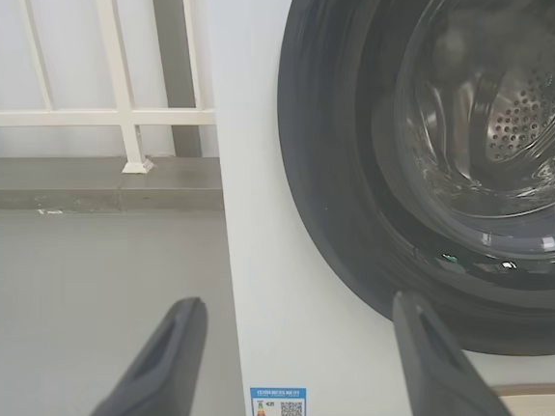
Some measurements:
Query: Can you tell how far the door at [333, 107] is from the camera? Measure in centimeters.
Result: Roughly 38.1 cm
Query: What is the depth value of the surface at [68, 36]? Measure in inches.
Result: Roughly 50.4 in
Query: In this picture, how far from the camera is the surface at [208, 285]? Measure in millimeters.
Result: Roughly 992 mm
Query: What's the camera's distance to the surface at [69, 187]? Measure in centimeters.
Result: Roughly 133.1 cm
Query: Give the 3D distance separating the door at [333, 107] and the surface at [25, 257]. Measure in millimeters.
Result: Roughly 999 mm
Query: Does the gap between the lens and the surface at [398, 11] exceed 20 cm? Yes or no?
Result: Yes
